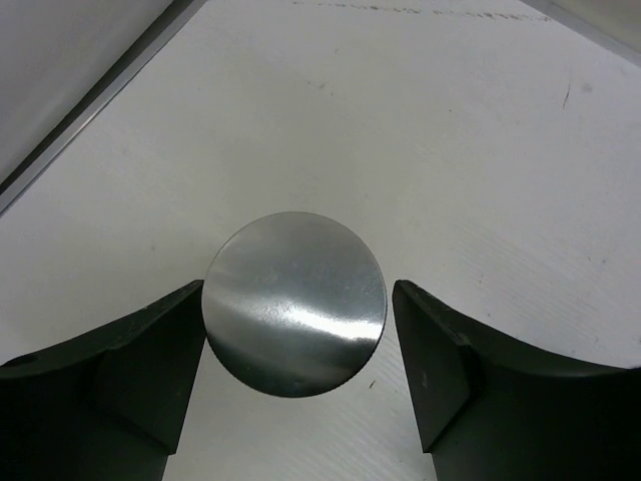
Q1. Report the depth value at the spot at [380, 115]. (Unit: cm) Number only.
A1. 30.6

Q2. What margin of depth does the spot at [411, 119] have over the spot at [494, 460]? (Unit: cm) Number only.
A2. 23.6

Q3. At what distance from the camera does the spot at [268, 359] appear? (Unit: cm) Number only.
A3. 11.6

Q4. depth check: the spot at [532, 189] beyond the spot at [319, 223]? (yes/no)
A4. yes

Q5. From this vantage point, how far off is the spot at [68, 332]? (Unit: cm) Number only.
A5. 25.8

